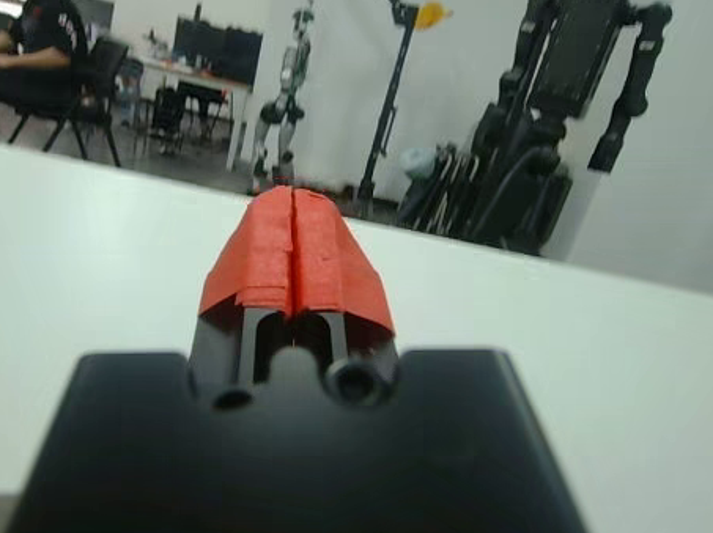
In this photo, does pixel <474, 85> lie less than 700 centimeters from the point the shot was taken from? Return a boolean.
true
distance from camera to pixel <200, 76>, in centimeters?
313.3 centimeters
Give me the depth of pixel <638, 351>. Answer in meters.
0.508 meters
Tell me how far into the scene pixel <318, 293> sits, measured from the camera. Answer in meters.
0.090 meters
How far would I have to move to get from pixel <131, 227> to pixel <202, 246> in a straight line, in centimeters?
7.6 centimeters
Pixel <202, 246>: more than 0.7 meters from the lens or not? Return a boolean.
false
